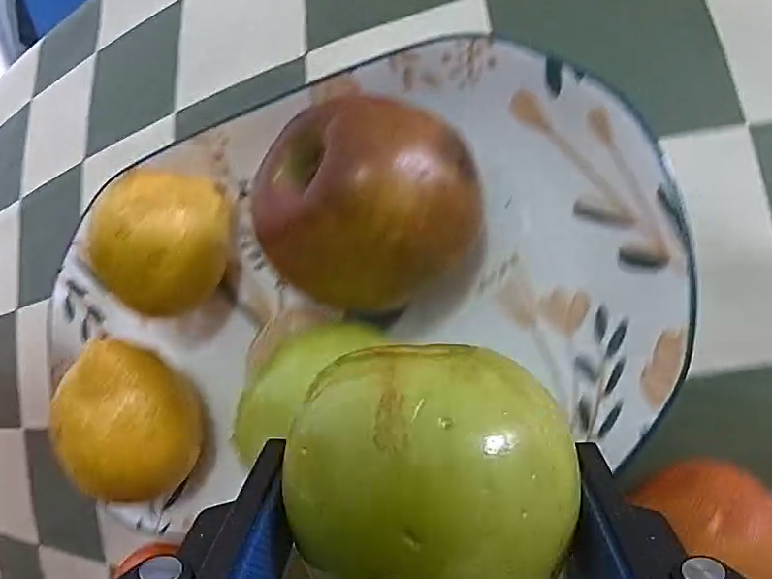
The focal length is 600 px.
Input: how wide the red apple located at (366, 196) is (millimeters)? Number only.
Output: 62
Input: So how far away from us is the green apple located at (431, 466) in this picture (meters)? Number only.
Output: 0.083
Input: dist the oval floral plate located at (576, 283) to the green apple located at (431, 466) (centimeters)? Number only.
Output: 10.7
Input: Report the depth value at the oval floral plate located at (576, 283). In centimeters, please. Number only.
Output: 17.6
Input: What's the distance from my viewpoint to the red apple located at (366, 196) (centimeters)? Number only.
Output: 14.6
